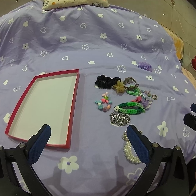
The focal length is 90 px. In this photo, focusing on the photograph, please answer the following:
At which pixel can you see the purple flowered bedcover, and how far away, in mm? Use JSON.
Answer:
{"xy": [78, 45], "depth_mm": 474}

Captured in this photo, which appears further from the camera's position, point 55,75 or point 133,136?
point 55,75

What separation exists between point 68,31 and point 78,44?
11.2cm

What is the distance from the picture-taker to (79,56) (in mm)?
443

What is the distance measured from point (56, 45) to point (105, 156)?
56.2 cm

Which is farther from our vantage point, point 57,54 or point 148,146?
point 57,54

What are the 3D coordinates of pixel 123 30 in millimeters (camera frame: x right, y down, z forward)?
(176, -430, 465)

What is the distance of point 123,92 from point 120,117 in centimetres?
10.2

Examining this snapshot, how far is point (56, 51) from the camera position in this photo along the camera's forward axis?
0.447 m

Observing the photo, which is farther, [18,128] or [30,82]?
[30,82]

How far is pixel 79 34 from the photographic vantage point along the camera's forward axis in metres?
0.460

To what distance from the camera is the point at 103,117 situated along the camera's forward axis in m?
0.240

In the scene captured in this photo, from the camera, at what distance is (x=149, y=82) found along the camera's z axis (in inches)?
13.83

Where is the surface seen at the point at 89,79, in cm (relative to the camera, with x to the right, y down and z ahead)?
(-3.3, -7.1, 34.9)

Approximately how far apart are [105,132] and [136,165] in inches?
4.30

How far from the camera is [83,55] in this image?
450 mm

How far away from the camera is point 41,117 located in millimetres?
231

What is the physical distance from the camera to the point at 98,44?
1.638 ft
